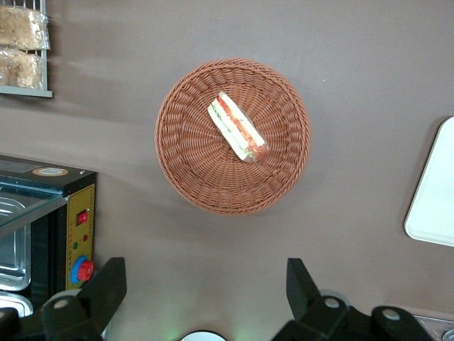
The straight-line distance between the gripper tips and the basket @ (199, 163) is 16.7 inches.
